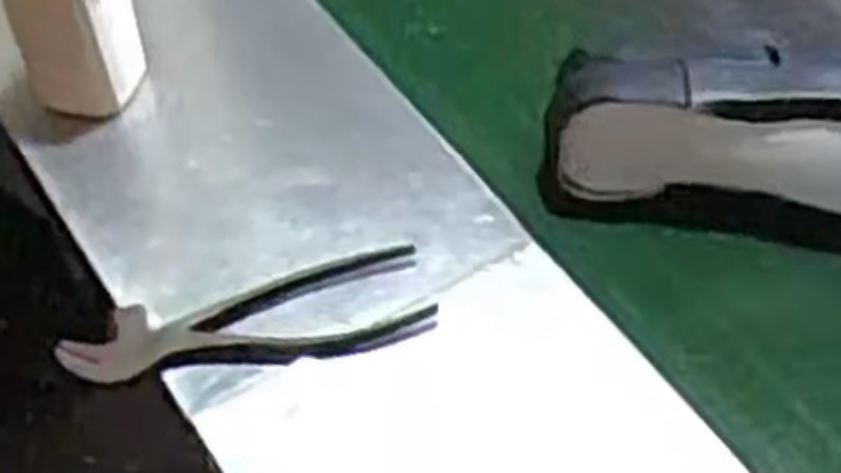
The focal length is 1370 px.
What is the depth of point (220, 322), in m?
0.74
